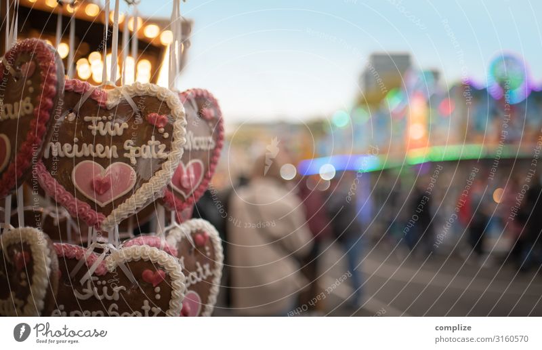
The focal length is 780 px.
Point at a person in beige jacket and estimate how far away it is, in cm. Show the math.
Pixel: (267, 244)
Endpoints: (264, 157), (265, 315)
Size in pixels = √((265 - 264)² + (315 - 157)²) = 158 px
True size ≈ 100.0 cm
Distance = focal length · true size / size in pixels = 780 · 100.0 / 158 = 493.7 cm
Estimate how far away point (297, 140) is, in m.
4.659
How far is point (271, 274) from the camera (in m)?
4.939
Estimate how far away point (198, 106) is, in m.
3.906
